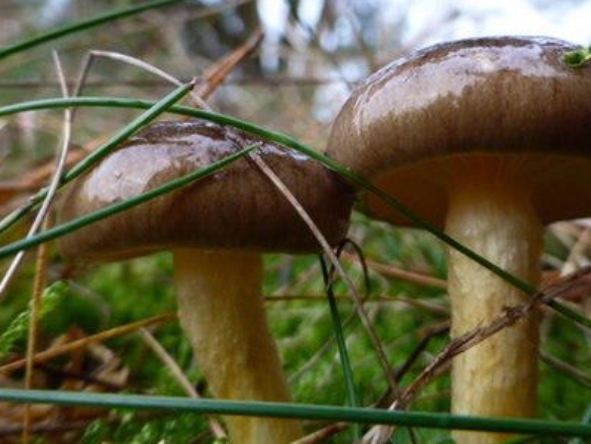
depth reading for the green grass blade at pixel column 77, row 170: 5.0 in
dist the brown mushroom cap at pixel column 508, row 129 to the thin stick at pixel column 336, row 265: 1.1 in
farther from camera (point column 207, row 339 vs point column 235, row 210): point column 207, row 339
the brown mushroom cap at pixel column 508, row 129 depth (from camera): 4.8 in
